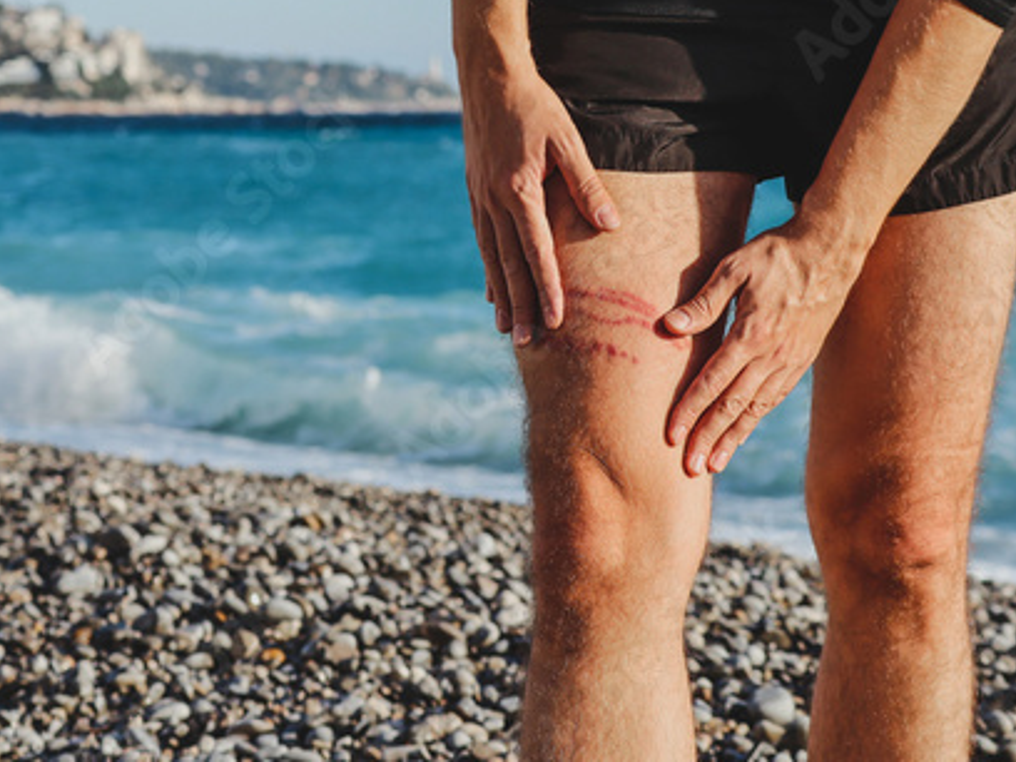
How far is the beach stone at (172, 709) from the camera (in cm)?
317.8
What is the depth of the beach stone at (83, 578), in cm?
396.9
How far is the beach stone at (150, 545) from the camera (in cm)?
424.6
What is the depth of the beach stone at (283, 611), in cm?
372.9
